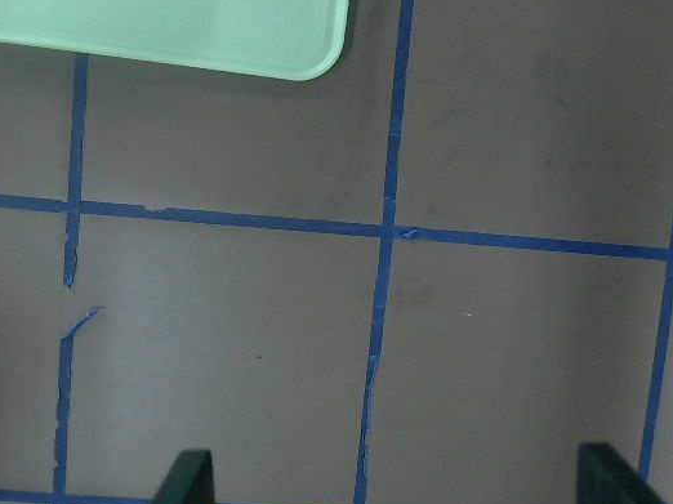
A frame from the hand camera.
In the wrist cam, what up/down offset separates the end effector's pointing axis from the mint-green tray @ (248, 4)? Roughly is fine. up: 21 cm
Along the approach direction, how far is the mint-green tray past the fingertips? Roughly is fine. ~31 cm
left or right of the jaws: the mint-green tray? left
